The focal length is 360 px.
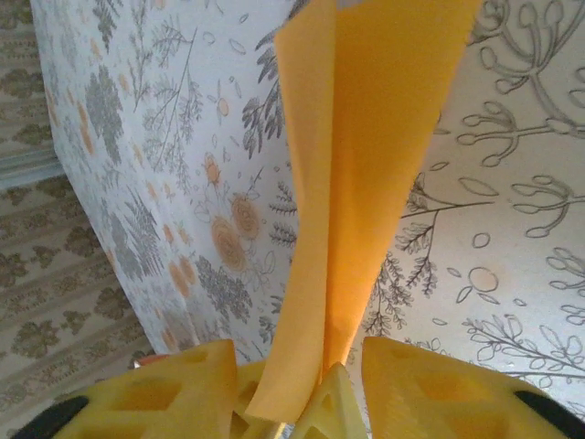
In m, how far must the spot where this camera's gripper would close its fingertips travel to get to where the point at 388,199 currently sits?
0.055

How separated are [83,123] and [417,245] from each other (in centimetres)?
45.8

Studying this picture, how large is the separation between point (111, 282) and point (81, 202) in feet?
0.562

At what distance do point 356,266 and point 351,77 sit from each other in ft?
0.199

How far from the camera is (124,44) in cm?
26.0

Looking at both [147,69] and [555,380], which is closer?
[555,380]

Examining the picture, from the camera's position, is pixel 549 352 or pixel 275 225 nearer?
pixel 549 352

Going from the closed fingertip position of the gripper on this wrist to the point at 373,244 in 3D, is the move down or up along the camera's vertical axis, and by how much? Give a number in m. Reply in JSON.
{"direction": "up", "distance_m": 0.027}

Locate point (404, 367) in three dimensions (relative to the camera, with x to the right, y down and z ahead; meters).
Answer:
(0.022, 0.030, 0.072)

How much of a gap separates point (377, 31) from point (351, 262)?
0.071m

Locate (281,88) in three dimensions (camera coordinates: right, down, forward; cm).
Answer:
(-0.5, -5.1, 14.0)

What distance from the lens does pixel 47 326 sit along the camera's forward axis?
647mm

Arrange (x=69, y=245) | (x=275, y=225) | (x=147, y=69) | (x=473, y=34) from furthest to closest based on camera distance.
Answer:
(x=69, y=245) → (x=147, y=69) → (x=275, y=225) → (x=473, y=34)

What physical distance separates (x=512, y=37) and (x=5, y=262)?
0.829 m

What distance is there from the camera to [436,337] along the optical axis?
13.7 cm

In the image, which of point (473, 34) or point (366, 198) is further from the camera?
point (366, 198)

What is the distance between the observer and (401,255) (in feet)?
0.447

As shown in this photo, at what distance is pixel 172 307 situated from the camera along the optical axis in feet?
1.420

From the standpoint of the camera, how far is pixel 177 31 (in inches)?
7.84

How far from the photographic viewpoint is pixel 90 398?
2.47 inches

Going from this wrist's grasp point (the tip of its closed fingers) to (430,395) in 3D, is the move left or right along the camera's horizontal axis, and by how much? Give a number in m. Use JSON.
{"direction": "right", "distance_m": 0.026}

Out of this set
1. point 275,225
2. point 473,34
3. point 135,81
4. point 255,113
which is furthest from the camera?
point 135,81

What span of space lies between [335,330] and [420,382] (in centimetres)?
4.5

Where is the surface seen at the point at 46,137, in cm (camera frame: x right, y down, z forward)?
(-47.9, -15.7, 67.9)

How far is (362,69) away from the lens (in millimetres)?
109

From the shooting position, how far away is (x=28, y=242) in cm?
68.2

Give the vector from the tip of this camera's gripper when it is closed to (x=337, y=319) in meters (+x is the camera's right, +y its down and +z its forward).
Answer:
(0.012, -0.003, 0.021)
